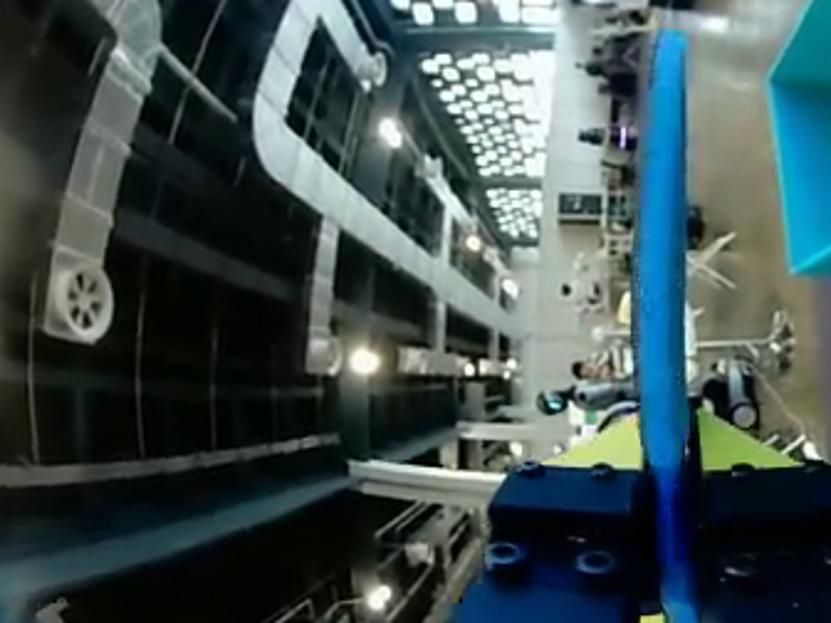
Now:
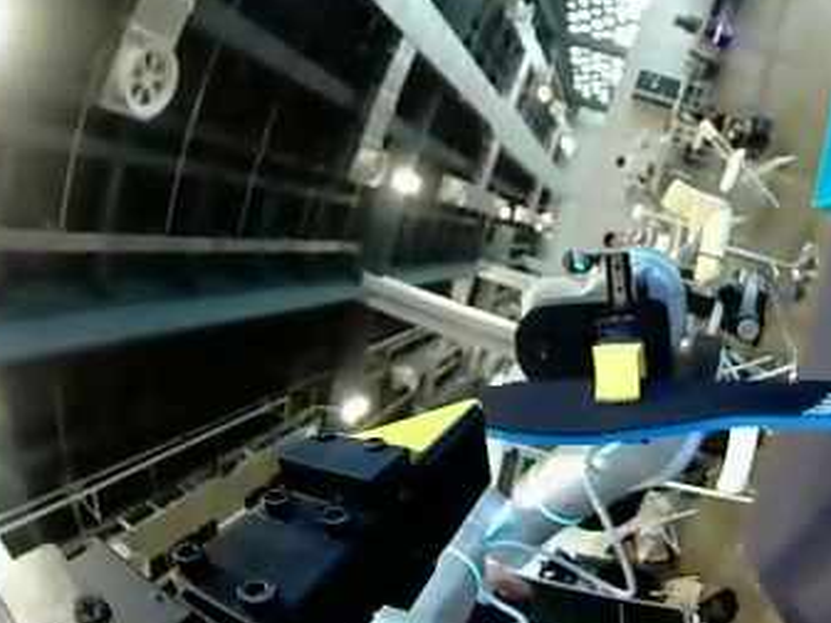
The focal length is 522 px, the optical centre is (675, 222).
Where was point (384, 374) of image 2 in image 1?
[398, 556]
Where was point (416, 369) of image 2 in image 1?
[429, 543]
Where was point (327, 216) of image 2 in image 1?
[296, 412]
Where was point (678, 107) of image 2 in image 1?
[606, 221]
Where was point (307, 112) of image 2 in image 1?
[249, 312]
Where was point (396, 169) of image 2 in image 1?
[351, 351]
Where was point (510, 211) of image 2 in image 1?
[474, 366]
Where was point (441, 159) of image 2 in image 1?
[392, 332]
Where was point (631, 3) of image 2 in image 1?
[533, 132]
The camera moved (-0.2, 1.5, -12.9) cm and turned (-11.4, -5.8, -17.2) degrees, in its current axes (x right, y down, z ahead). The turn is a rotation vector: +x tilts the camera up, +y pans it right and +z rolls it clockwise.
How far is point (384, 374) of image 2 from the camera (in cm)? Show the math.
Same point in image 1: (398, 556)
Lens distortion: too large to triangulate
Depth by eye ≈ 678.1 cm
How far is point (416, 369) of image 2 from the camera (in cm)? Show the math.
Same point in image 1: (429, 543)
Lens distortion: too large to triangulate
Depth by eye ≈ 702.7 cm
